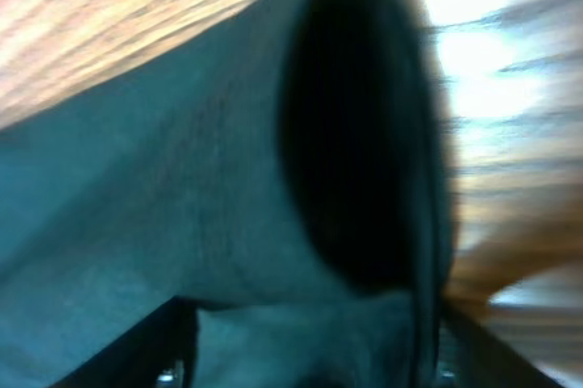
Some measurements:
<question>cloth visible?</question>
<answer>Yes.</answer>
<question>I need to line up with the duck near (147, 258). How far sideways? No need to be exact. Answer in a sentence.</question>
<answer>I don't see any duck in this image.</answer>
